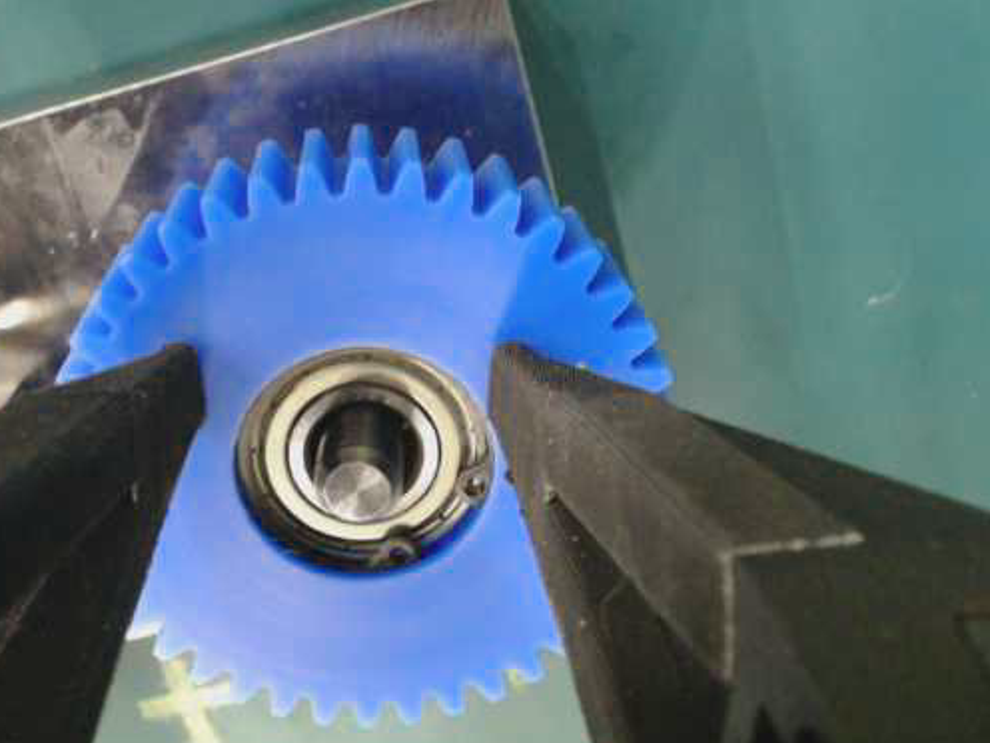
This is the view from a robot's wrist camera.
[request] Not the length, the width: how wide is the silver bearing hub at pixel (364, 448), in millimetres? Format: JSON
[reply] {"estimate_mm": 33}
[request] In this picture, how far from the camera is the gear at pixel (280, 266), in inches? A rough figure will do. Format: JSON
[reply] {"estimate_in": 6}
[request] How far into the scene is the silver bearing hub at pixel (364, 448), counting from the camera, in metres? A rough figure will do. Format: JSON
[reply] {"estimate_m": 0.16}
